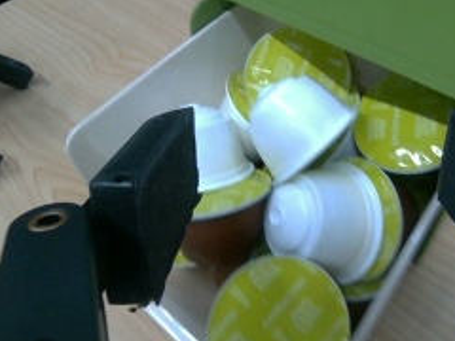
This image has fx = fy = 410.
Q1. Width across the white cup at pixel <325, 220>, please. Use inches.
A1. Close to 1.9 in.

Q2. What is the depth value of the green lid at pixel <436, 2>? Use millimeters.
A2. Its depth is about 192 mm.

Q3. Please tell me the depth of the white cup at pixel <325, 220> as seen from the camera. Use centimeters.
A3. Its depth is about 15.9 cm.

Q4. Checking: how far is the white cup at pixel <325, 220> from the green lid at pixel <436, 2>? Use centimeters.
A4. They're about 11.4 cm apart.

